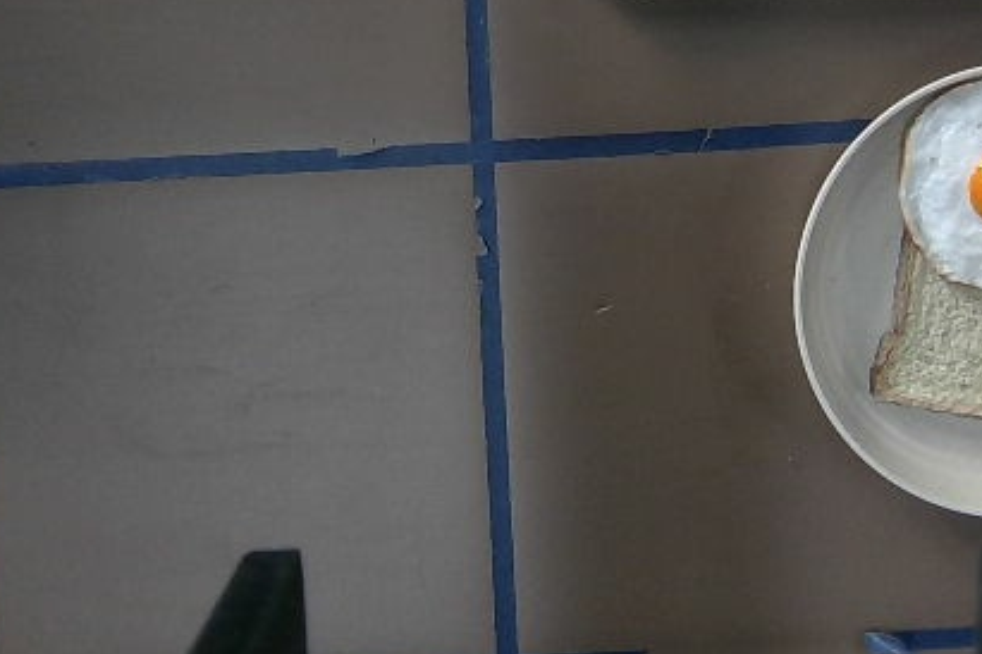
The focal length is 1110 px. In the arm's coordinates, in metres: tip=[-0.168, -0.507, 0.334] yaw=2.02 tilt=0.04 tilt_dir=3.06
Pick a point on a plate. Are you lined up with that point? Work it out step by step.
Plate: at (961, 464)
Spot straight below the gripper: (558, 257)
Gap right in the picture ≈ 0.180 m
Gap up in the picture ≈ -0.096 m
Picture right, in the arm's axes = (cos(yaw), sin(yaw)) = (cos(2.02), sin(2.02)) = (-0.434, 0.901)
Picture up, in the arm's axes = (-sin(yaw), cos(yaw)) = (-0.901, -0.434)
Move = gap right × picture right + gap up × picture up = 0.180 × (-0.434, 0.901) + (-0.096) × (-0.901, -0.434) = (0.008, 0.204) m
Target = tip + move = (-0.168, -0.507) + (0.008, 0.204) = (-0.160, -0.303) m
Length of the move = √(0.008² + 0.204²) = 0.204 m
Lined up (within 0.02 m)? 0.204 ≥ 0.02, so no
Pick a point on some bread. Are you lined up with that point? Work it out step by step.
Bread: at (966, 349)
Spot straight below the gripper: (558, 257)
Gap right in the picture ≈ 0.179 m
Gap up in the picture ≈ -0.042 m
Picture right, in the arm's axes = (cos(yaw), sin(yaw)) = (cos(2.02), sin(2.02)) = (-0.434, 0.901)
Picture up, in the arm's axes = (-sin(yaw), cos(yaw)) = (-0.901, -0.434)
Move = gap right × picture right + gap up × picture up = 0.179 × (-0.434, 0.901) + (-0.042) × (-0.901, -0.434) = (-0.040, 0.180) m
Target = tip + move = (-0.168, -0.507) + (-0.040, 0.180) = (-0.208, -0.327) m
Length of the move = √((-0.040)² + 0.180²) = 0.184 m
Lined up (within 0.02 m)? 0.184 ≥ 0.02, so no
